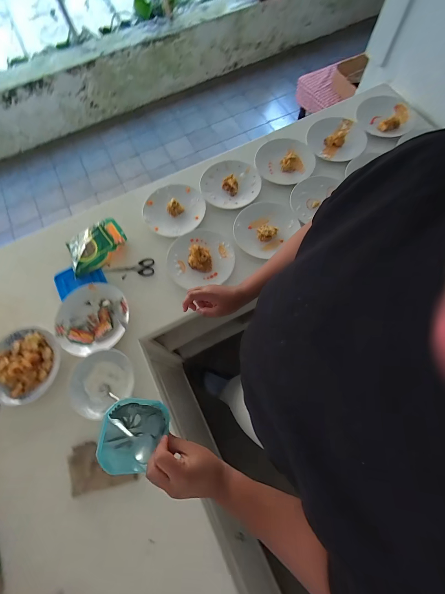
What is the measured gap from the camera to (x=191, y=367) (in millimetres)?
1444

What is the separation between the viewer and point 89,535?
0.61 m

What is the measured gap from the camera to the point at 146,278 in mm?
797

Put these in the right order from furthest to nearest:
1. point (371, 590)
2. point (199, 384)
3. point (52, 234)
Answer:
point (199, 384)
point (52, 234)
point (371, 590)

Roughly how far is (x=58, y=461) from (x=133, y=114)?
8.755ft

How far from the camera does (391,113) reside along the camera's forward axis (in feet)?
3.08

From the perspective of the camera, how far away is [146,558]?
2.081 feet

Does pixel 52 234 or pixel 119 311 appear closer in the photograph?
pixel 119 311

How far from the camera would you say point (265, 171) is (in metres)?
0.97

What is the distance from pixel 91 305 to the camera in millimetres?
767

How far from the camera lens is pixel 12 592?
0.54 m

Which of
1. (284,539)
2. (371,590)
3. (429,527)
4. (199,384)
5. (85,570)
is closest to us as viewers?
(371,590)

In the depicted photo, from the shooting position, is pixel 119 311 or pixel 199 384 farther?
pixel 199 384

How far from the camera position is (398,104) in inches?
37.06

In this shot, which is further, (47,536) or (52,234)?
(52,234)

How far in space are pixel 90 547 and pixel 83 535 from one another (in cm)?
3.1

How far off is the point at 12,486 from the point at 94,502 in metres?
0.20

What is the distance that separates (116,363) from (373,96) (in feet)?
4.23

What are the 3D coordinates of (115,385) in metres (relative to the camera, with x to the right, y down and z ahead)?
(-0.281, 0.232, 0.683)

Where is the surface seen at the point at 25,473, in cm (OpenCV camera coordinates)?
(-47.6, 42.6, 62.9)

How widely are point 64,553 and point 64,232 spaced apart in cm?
86.4

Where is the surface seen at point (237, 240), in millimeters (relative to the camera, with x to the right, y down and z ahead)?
(46, -174, 810)

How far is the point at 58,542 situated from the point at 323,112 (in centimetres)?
145.7
